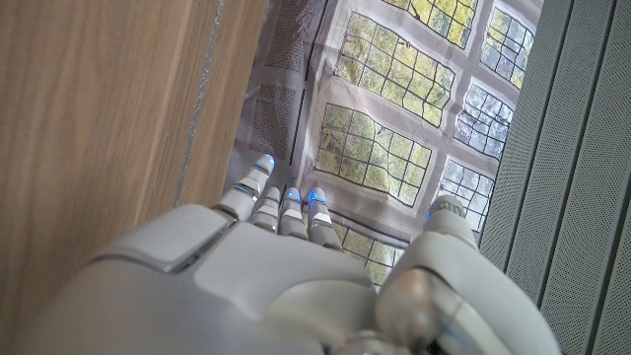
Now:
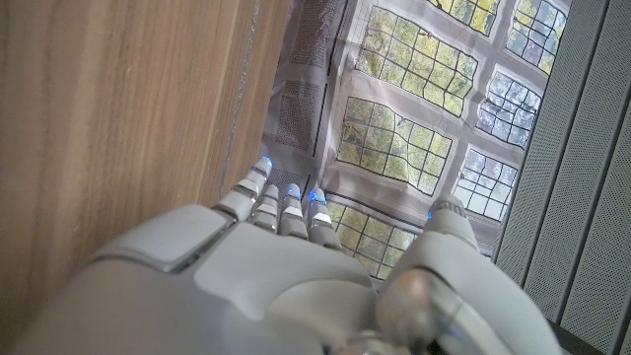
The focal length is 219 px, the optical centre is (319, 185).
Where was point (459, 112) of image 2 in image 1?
[438, 123]
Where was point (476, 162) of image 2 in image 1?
[455, 172]
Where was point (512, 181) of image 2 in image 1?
[489, 192]
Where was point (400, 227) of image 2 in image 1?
[381, 240]
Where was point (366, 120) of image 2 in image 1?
[345, 128]
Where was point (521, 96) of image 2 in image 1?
[495, 108]
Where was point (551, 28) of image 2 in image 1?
[521, 45]
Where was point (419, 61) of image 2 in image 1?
[398, 70]
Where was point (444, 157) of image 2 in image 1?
[423, 167]
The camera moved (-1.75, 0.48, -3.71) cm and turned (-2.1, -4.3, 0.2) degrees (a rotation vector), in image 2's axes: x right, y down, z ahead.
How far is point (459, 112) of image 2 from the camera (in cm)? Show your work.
In image 1: (438, 123)
Lens distortion: small
Without the rotation = (438, 123) rotated by (2.1, 4.3, -0.2) degrees = (462, 111)
Parallax in x = 462 - 459 = 3 px, too small to triangulate
Depth ~ 64.3 cm
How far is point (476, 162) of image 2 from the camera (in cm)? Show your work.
In image 1: (455, 172)
Lens distortion: small
Without the rotation = (455, 172) rotated by (2.1, 4.3, -0.2) degrees = (479, 163)
Parallax in x = 479 - 476 = 3 px, too small to triangulate
Depth ~ 66.9 cm
